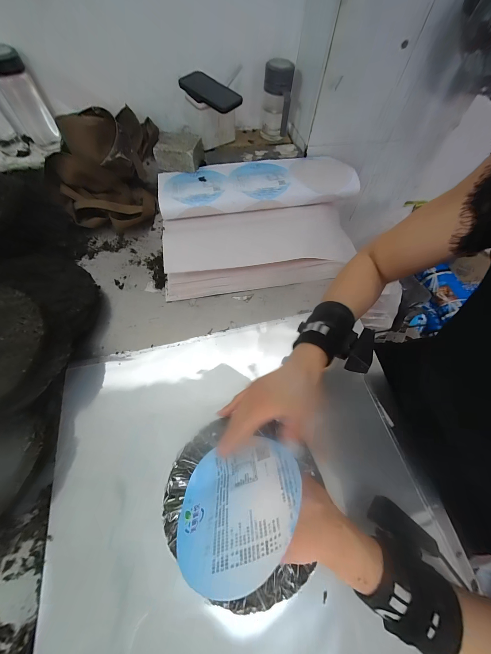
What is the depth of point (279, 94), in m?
0.657
